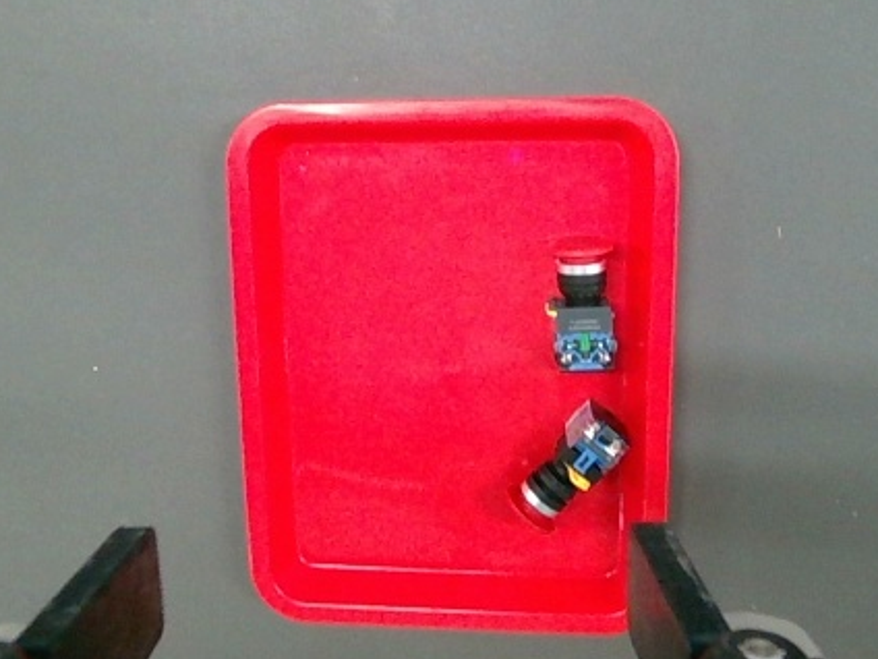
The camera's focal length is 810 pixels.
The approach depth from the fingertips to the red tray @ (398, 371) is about 353 millimeters.
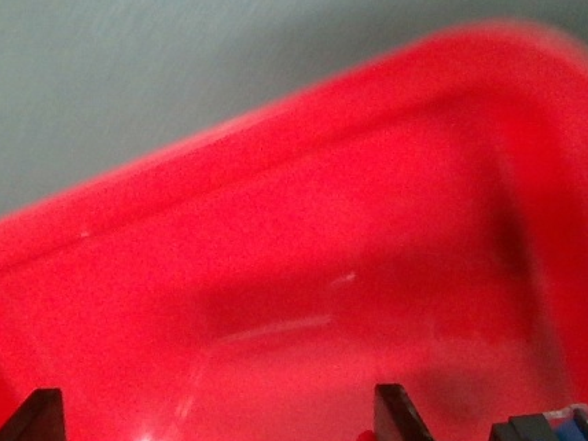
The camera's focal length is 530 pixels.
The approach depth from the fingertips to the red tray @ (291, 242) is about 25 millimeters.
